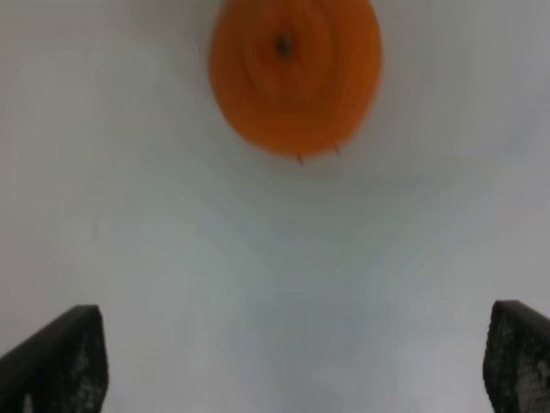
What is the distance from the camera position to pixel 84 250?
0.303 meters

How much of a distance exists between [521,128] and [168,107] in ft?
0.641

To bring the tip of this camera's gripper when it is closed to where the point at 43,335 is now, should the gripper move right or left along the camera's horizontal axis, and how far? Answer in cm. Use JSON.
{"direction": "left", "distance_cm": 4.7}

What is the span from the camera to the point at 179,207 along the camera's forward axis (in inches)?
11.79

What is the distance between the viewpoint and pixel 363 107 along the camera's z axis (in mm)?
275

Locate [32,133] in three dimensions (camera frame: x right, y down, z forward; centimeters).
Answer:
(-13.7, -4.1, 29.7)

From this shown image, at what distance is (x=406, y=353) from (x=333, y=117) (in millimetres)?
143

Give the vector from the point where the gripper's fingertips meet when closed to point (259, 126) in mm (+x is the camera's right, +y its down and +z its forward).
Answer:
(-11, -72, 155)

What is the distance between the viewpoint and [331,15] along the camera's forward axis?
0.859 feet

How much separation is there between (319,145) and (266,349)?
0.123 meters

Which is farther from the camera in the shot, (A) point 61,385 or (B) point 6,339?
(B) point 6,339

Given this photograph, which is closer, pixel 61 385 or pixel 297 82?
pixel 61 385

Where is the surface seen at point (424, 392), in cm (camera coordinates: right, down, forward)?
(8.7, 10.8, 30.9)

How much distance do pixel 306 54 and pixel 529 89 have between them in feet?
0.415

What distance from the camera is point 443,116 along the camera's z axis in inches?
11.48

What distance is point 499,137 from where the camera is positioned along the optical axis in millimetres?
292

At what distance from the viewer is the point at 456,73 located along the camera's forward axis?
28.9cm

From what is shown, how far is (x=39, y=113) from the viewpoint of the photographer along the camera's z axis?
0.295 m

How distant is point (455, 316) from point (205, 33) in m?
0.212

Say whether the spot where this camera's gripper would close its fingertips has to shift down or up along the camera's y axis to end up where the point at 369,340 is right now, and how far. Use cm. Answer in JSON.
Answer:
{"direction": "down", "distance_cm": 4.8}

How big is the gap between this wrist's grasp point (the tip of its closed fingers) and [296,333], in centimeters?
19.1

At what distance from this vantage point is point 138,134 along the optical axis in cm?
29.6

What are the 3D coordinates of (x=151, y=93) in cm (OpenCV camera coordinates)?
(-7.0, -6.3, 29.3)

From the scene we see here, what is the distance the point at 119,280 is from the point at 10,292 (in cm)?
6.3
